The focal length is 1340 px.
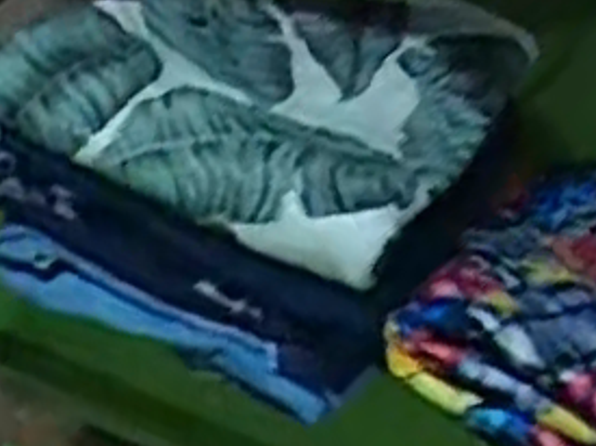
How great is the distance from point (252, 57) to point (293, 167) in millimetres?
114

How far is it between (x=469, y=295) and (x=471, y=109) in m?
0.143

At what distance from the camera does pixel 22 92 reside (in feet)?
1.835

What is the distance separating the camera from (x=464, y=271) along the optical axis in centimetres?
57.4

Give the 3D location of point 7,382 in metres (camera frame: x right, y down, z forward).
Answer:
(-0.235, 0.129, 1.064)

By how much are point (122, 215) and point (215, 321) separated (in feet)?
0.205

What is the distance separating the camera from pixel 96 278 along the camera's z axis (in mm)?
599

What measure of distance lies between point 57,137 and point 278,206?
0.100m

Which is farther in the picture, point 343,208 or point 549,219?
point 549,219

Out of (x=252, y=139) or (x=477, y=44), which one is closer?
(x=252, y=139)

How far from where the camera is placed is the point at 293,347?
57.7cm

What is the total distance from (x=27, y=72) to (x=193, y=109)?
7.3 cm

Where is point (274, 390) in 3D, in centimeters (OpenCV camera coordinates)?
(-1.0, 7.4, 58.9)

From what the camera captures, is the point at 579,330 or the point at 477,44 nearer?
the point at 579,330

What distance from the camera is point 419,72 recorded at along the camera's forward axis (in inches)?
26.60

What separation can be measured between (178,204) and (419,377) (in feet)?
0.399

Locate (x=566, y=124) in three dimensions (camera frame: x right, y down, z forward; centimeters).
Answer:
(15.1, -5.5, 77.9)

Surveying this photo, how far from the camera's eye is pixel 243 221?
551 mm

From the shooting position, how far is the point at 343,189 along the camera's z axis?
0.561 meters

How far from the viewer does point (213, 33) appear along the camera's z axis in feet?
2.184

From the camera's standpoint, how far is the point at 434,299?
54.5 centimetres
